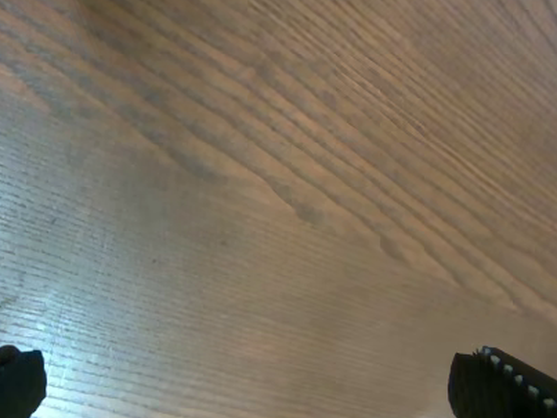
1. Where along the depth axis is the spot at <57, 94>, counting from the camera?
Around 22.2 cm.
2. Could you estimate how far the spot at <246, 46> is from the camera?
Around 25.6 cm.
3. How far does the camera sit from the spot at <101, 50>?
Around 22.5 cm.
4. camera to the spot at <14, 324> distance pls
Around 24.9 cm.
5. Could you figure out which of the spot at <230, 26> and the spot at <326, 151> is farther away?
The spot at <326, 151>.
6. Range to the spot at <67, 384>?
Around 27.4 cm.
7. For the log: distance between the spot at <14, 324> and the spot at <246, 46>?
Around 20.9 cm.
